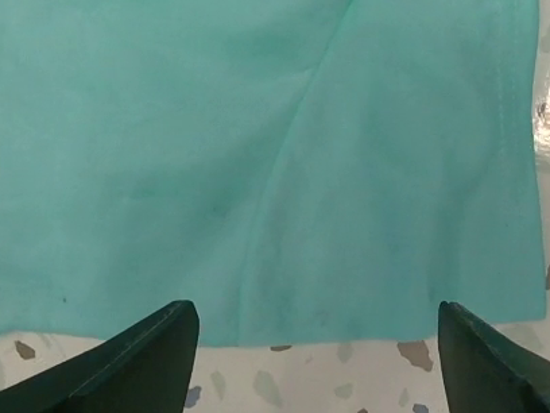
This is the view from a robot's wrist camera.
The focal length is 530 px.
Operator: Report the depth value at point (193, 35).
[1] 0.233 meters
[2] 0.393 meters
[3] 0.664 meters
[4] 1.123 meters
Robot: 1
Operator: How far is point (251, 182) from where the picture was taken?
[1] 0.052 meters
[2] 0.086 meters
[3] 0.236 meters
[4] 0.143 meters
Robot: 3
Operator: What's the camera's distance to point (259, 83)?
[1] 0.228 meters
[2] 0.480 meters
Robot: 1
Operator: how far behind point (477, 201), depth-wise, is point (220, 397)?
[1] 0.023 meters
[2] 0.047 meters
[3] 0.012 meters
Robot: 2
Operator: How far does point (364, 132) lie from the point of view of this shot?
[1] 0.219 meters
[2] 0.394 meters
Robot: 1
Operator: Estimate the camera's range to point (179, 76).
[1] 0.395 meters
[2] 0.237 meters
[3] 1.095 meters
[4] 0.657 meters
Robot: 2
